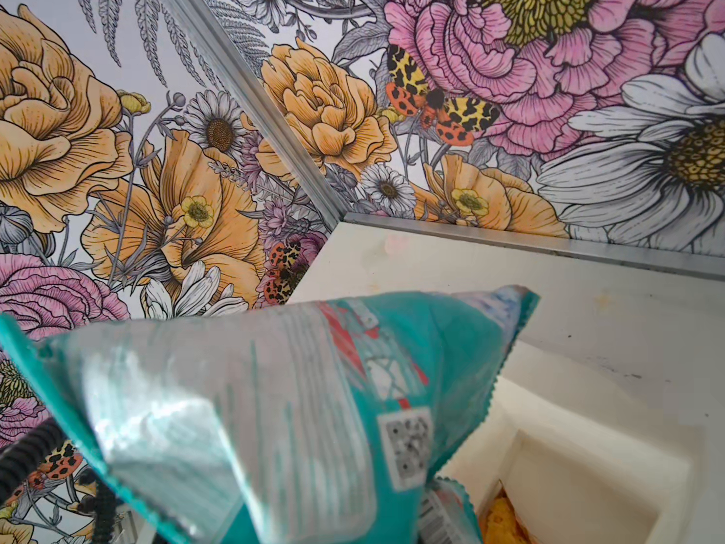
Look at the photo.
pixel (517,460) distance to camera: 37 centimetres
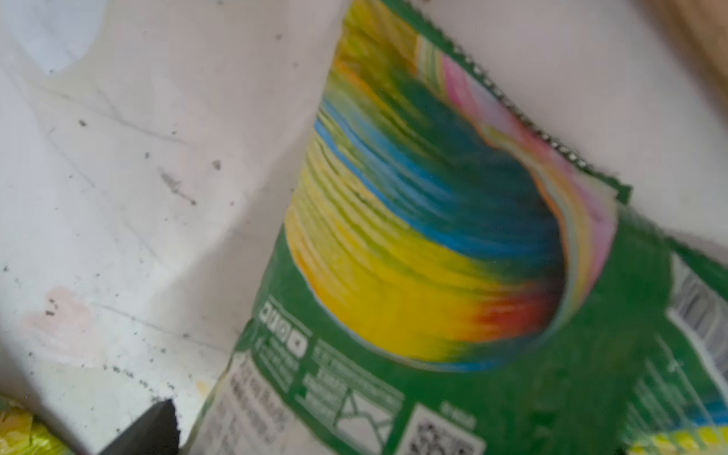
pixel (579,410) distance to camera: 6 centimetres
